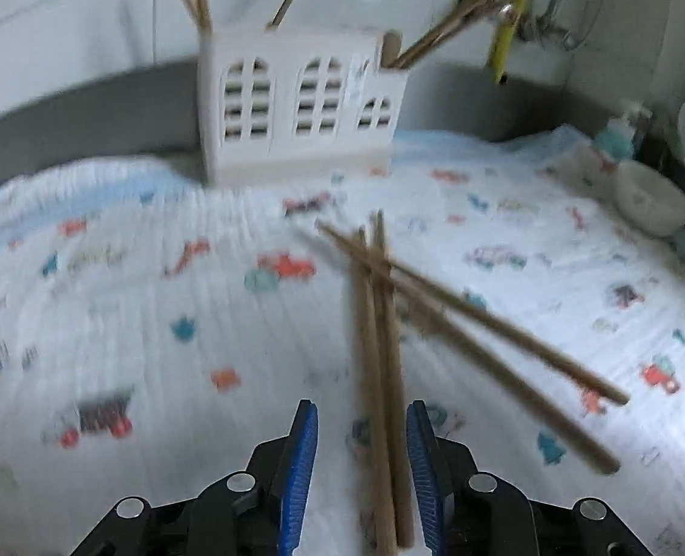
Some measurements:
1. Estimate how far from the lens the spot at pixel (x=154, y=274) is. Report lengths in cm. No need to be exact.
22 centimeters
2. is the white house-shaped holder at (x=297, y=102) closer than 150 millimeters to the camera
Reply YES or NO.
NO
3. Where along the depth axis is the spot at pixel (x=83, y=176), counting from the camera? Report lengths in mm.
291 millimeters
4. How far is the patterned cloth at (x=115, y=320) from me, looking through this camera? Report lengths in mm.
191 millimeters
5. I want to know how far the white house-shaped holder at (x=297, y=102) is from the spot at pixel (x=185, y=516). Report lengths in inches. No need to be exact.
12 inches
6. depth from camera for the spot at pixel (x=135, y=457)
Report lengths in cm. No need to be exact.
13 centimeters
